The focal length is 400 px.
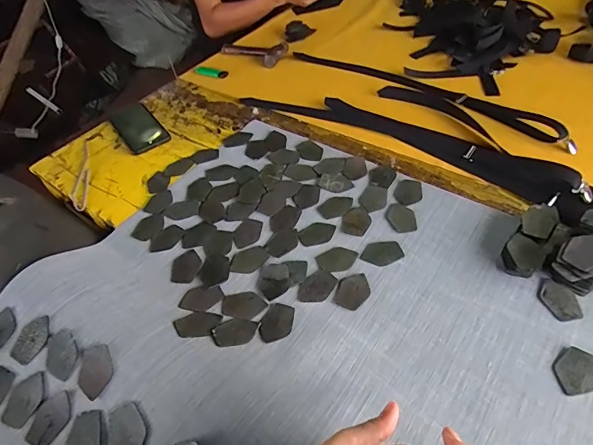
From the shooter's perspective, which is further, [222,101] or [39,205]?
[222,101]

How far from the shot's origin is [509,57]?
33.45 inches

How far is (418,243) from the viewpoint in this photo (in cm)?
56.0

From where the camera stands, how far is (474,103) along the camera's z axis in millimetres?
760

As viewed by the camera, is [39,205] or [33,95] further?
[33,95]

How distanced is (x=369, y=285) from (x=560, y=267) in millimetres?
223

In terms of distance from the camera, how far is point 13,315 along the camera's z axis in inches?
19.28

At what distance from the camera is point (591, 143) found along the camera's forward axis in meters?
0.66

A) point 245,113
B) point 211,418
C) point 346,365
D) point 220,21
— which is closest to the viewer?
point 211,418

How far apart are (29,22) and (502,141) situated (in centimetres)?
256.9

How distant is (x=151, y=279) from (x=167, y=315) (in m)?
0.08

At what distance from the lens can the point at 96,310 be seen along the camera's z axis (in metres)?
0.49

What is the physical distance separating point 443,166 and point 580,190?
19.1 cm

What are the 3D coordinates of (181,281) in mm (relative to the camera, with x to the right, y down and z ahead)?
(-156, 80, 546)

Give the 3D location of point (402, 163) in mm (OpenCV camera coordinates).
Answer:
(177, -99, 673)

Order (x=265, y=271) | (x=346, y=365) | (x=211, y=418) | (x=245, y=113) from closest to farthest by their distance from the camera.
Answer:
(x=211, y=418)
(x=346, y=365)
(x=265, y=271)
(x=245, y=113)

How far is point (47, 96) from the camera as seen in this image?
7.816 feet

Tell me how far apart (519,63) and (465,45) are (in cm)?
12.1

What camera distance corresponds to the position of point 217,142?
75.6 cm

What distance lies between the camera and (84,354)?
0.45 metres

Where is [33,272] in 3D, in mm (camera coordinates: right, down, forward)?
(-343, 65, 525)

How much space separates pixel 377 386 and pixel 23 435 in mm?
374

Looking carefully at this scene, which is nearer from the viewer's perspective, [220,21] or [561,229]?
[561,229]
